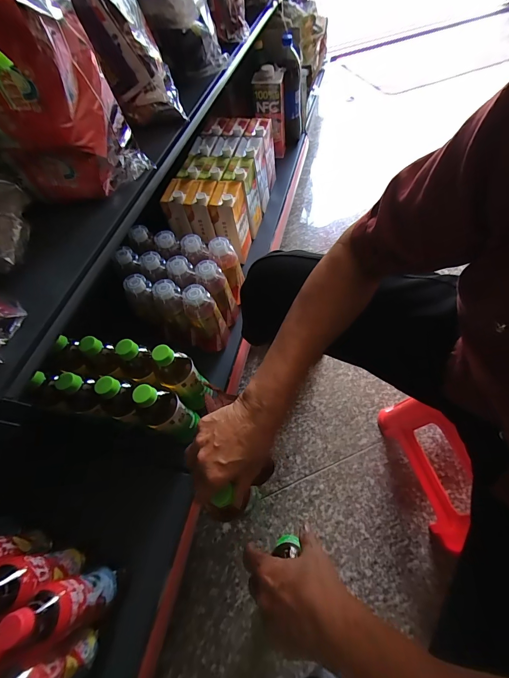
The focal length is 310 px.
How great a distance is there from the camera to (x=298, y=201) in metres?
1.219

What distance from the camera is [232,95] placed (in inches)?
36.41

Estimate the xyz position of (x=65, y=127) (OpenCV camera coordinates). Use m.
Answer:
(-0.199, -0.225, 0.322)

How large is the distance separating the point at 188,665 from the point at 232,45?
1247 mm

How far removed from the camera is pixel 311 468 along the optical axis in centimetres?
74.2

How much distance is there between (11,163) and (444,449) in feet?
3.069

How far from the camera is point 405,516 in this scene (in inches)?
26.54

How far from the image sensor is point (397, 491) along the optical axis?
0.697 meters

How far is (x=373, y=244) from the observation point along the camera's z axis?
0.293 meters

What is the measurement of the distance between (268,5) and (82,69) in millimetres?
741

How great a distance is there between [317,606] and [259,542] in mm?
482

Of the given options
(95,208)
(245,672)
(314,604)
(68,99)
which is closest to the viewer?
(314,604)

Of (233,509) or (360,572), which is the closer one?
(233,509)

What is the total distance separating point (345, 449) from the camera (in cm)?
75.0

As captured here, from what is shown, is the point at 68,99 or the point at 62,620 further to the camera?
the point at 62,620

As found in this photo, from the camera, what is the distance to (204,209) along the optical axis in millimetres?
743

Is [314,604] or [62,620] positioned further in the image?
[62,620]

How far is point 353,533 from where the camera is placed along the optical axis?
675 mm

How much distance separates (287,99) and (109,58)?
795 mm

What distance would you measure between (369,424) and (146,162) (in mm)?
725

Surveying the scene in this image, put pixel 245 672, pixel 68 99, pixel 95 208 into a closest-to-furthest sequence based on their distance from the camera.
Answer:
pixel 68 99 < pixel 95 208 < pixel 245 672

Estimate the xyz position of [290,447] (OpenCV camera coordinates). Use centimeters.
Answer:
(9.2, 26.3, 76.5)

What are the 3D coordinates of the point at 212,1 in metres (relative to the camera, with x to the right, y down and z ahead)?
(-0.078, -0.635, 0.539)
